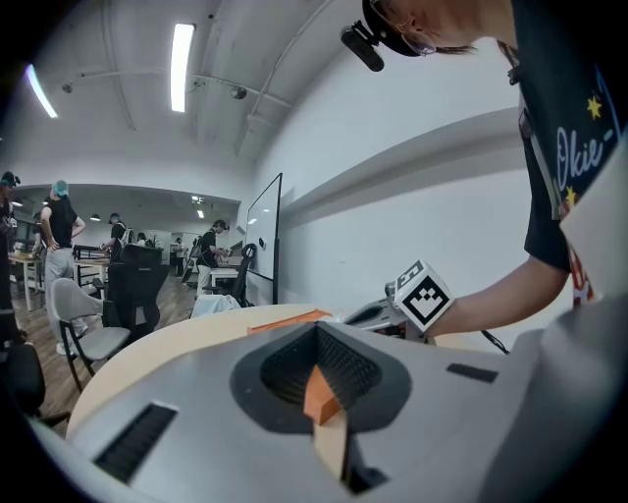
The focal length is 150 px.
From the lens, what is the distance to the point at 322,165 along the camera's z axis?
94.5cm

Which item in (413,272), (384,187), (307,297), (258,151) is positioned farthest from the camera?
(258,151)

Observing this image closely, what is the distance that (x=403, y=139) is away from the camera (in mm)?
486

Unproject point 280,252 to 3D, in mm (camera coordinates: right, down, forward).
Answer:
(-441, 23, 1802)

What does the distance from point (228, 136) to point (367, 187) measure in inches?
121.11

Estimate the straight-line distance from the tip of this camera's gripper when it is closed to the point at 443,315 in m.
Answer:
0.183

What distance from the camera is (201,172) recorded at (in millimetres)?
2264

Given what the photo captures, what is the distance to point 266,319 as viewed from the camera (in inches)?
23.06

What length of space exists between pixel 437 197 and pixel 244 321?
98.1 cm

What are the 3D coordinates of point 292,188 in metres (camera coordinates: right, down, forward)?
(-0.208, -0.576, 1.281)

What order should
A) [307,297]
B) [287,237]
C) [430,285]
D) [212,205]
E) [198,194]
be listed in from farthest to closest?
1. [212,205]
2. [198,194]
3. [287,237]
4. [307,297]
5. [430,285]

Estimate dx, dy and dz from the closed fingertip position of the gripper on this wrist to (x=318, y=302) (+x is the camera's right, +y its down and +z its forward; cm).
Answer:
(1.4, 35.3, 102.9)

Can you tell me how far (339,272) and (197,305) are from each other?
1.177 metres

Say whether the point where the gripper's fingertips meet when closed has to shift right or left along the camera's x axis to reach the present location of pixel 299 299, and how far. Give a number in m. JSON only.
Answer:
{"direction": "left", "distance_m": 0.160}

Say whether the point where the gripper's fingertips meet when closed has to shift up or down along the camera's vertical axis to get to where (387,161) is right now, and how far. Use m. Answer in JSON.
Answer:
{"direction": "up", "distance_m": 0.508}

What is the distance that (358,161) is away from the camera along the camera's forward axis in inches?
27.17

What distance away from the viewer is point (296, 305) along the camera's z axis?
836mm

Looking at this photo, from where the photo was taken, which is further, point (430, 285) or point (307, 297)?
point (307, 297)

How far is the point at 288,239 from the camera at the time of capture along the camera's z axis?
64.49 inches

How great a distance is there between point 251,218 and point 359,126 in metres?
1.669

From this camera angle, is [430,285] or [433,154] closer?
[430,285]

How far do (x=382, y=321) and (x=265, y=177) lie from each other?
2422 millimetres

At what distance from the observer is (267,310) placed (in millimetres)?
696

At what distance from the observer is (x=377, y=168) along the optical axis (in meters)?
0.712

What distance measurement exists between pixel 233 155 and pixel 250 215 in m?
1.853

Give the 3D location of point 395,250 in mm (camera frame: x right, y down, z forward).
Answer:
(400, -5, 685)

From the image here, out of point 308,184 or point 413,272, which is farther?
point 308,184
